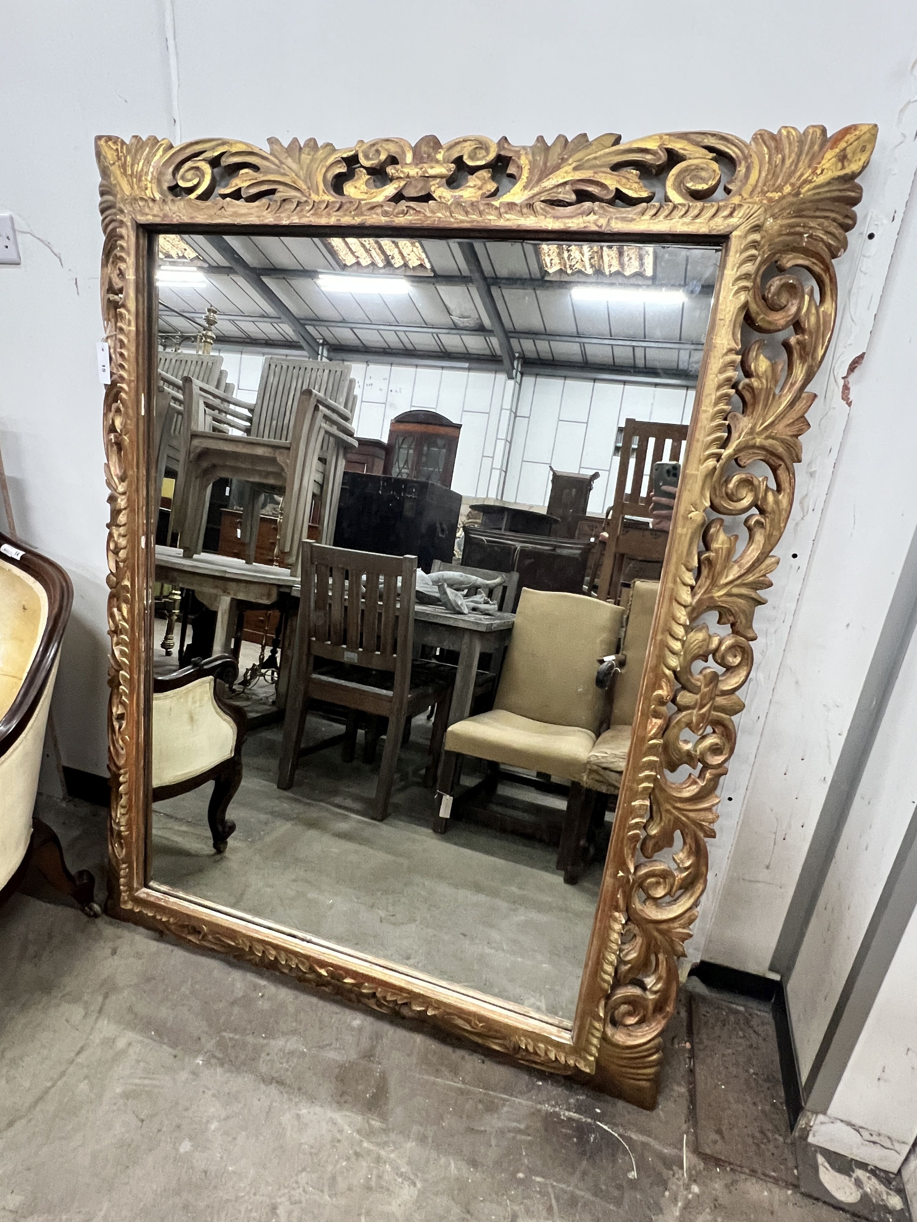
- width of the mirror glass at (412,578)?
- 0.90 m.
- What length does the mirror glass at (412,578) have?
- 1.30 m.
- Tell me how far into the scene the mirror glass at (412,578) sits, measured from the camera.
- 1.32 m.
